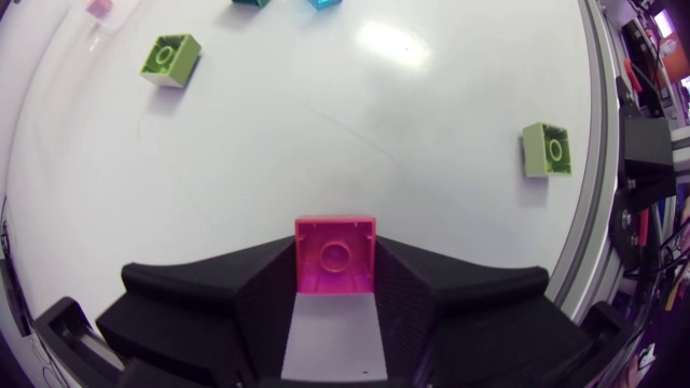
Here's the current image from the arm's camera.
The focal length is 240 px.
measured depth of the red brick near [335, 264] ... 3.7 inches
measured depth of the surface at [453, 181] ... 4.9 inches
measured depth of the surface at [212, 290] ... 1.5 inches
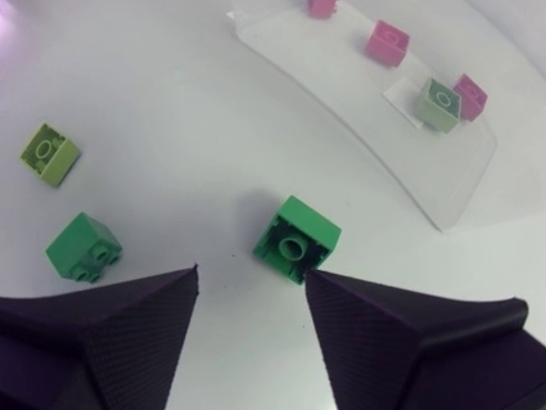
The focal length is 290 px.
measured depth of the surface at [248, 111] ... 7.5 inches
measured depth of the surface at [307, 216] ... 5.4 inches
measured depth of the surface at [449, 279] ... 6.7 inches
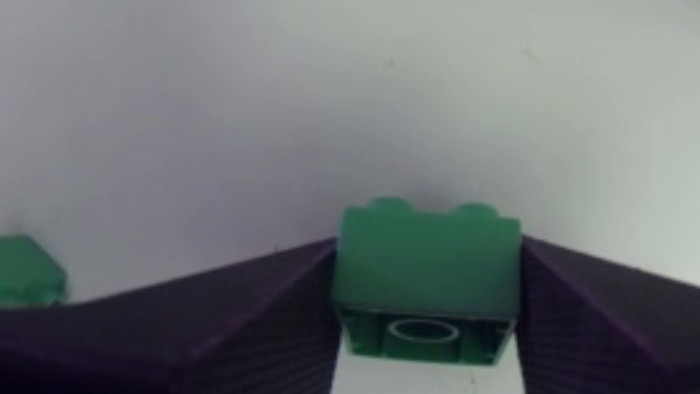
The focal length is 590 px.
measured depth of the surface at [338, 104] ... 5.4 inches
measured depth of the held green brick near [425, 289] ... 3.8 inches
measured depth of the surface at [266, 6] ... 5.6 inches
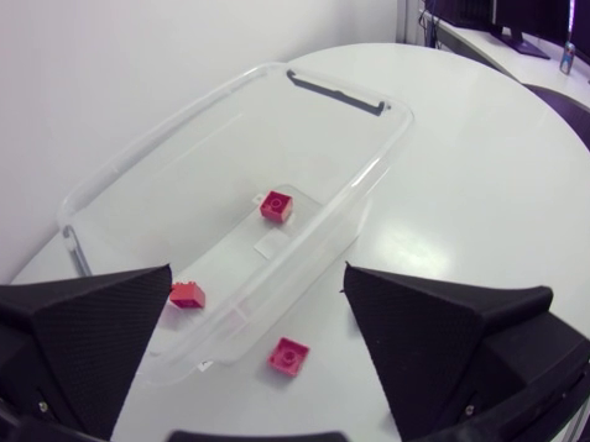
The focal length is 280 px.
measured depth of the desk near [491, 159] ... 16.3 inches
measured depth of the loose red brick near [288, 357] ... 10.4 inches
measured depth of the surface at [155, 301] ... 3.3 inches
